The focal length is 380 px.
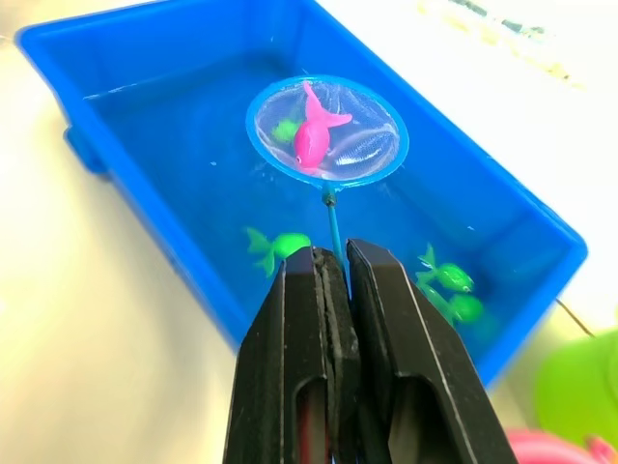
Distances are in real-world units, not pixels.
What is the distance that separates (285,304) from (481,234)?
221 mm

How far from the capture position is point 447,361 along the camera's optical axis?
2.24 inches

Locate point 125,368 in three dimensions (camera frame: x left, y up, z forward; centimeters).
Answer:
(9.8, -7.5, 20.1)

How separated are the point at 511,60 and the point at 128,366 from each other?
0.547 meters

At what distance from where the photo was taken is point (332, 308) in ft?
0.221

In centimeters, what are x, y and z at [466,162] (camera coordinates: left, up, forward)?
(-10.0, 4.2, 23.9)

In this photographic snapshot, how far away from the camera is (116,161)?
0.178m

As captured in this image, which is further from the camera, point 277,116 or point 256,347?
point 277,116

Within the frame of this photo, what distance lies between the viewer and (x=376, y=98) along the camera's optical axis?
188 mm

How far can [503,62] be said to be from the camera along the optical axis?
0.481m

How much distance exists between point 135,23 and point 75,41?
37mm

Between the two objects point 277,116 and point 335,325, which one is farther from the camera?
point 277,116

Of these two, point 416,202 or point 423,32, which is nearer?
point 416,202

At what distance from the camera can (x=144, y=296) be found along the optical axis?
0.220 m

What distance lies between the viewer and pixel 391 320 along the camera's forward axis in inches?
2.42

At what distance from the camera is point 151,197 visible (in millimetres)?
172

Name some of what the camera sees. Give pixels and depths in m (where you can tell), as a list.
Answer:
- small round light-blue hoop net (326, 130)
- shallow bright blue plastic tub (501, 209): 0.236 m

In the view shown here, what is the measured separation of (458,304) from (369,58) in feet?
0.565
